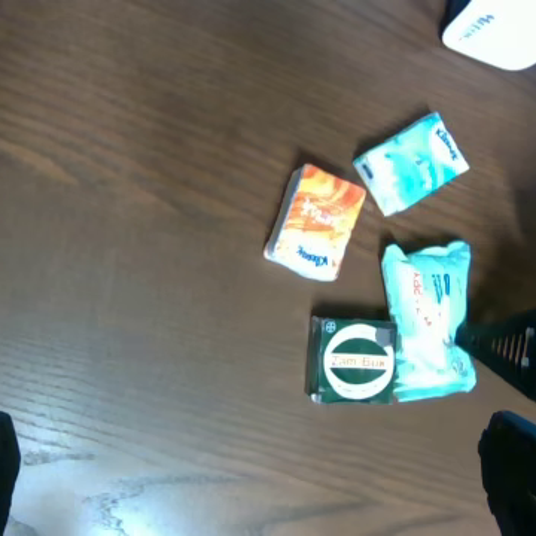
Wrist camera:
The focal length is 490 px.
If the end effector travels 9 centimetres straight along where it's pointed, does it stop short of the green box seen at (352,362)? Answer: yes
Question for the scene: gripper goes 47 centimetres ahead in its facing direction — is the teal wipes pouch seen at (425,274) still beyond it? Answer: no
Still short of the small teal pack seen at (414,163) after the jaws advance 22 centimetres straight ahead? Answer: yes
would 30 centimetres of forward travel leave the gripper short of the orange packet seen at (305,247) Answer: no
How far do the fingertips need to slide left or right to match up with the green box seen at (352,362)? Answer: 7.9 centimetres to the right
Whether the teal wipes pouch seen at (425,274) is to the gripper's right. Answer: yes
How far does the orange packet seen at (305,247) sit to either side of the jaws? Answer: 4.4 centimetres to the right
